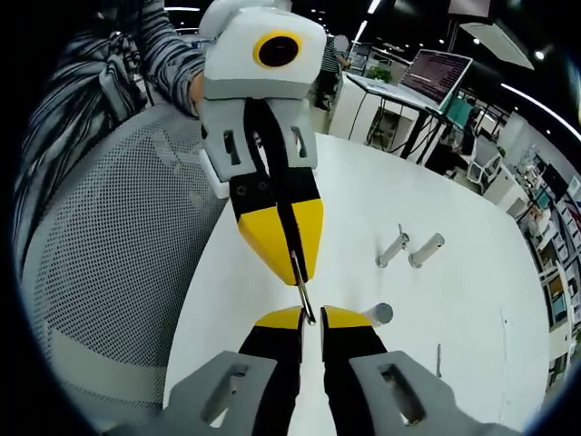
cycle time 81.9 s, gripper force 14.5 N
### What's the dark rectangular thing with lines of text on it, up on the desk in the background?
A computer monitor

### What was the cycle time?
The cycle time was 81.9 s.

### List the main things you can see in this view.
Two grippers with yellow-tipped fingers, a white table with several small metal parts, a grey mesh chair, a person in striped sleeves, and an office with desks and a monitor.

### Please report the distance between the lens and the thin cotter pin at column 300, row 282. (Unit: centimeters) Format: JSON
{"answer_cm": 10.8}

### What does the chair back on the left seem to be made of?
It looks like a grey woven mesh fabric.

